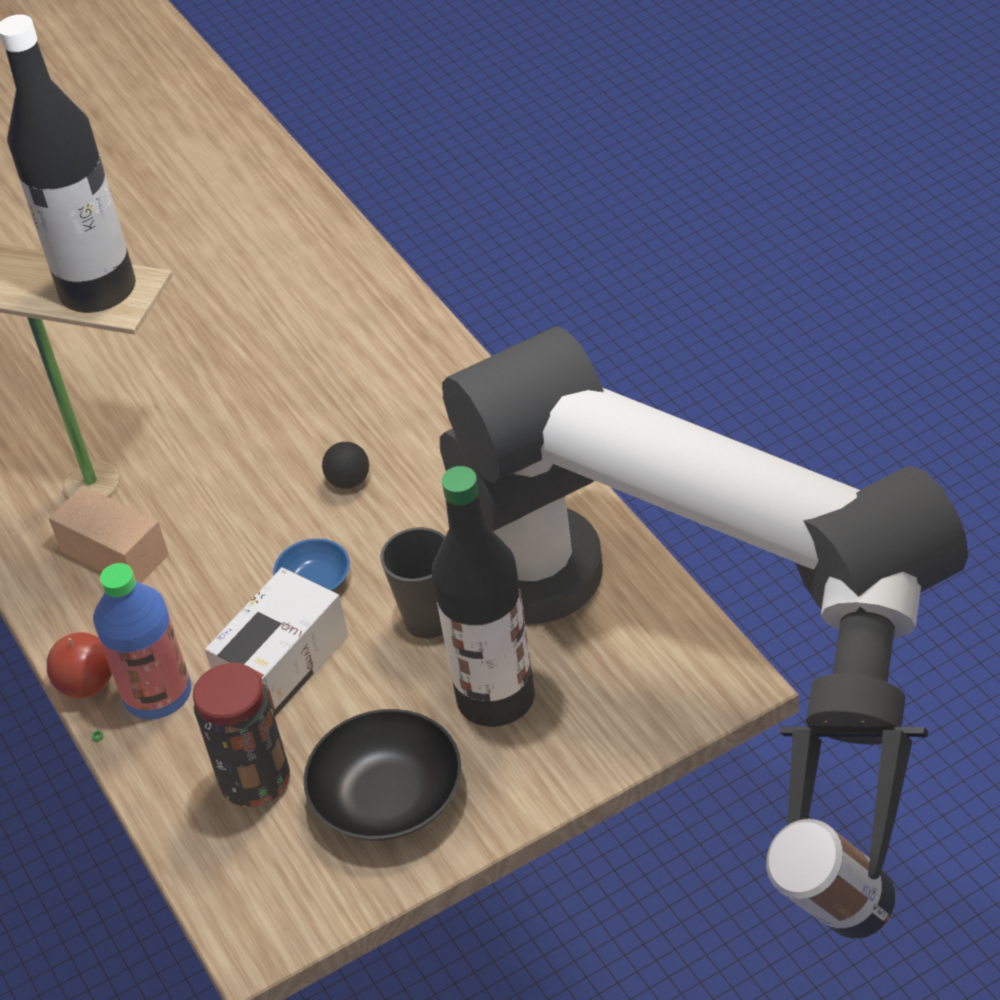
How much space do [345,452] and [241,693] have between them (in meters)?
0.397

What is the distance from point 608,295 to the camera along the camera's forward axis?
3505 millimetres

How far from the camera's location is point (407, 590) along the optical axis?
82.29 inches

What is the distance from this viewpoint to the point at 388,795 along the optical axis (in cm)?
202.5

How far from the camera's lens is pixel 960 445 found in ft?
10.507

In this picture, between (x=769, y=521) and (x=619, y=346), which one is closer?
(x=769, y=521)

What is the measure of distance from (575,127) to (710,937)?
1640 mm

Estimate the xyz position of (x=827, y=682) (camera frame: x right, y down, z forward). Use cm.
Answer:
(27.5, 15.3, 184.0)

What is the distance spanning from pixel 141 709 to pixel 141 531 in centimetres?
20.3

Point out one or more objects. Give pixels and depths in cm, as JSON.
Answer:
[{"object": "box", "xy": [108, 534], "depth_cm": 222.3}, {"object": "ball", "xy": [345, 465], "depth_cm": 227.0}]

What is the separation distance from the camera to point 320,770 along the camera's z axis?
2.033 m

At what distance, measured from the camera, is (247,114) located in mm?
2775

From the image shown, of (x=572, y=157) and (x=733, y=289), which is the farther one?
(x=572, y=157)

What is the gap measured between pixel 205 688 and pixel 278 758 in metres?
0.105

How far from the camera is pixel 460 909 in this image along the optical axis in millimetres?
2748

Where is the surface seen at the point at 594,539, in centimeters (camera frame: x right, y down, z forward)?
(9.4, 3.9, 217.4)

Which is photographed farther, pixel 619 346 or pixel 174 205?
pixel 619 346

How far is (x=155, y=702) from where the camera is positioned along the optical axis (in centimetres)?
210.3
